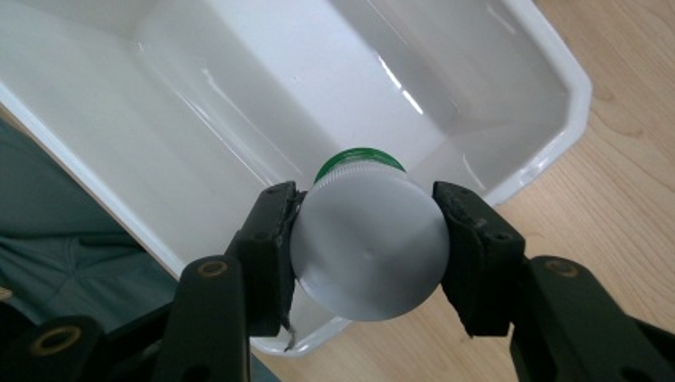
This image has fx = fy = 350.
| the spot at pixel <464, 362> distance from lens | 11.7 inches |
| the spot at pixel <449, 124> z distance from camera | 9.9 inches |
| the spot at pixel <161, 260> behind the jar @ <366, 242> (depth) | 3.2 inches |
